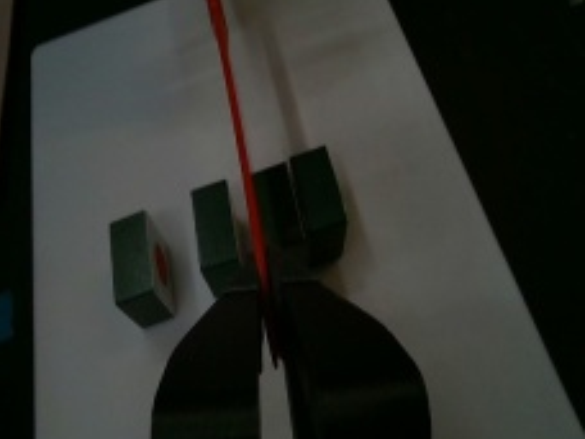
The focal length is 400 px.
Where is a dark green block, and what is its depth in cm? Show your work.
Location: (144, 288)
Endpoints: (114, 273), (167, 266)
Apparent span = sqrt((167 - 114)**2 + (273 - 266)**2) = 53 px
Physical span ~ 2.9 cm
Depth = focal length * physical span / apparent span = 400 * 2.9 / 53 = 21.9 cm
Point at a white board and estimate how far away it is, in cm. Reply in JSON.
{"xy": [129, 109], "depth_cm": 26.9}
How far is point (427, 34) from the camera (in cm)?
26.3
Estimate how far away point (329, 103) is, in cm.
25.6
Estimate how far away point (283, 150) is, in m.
0.250
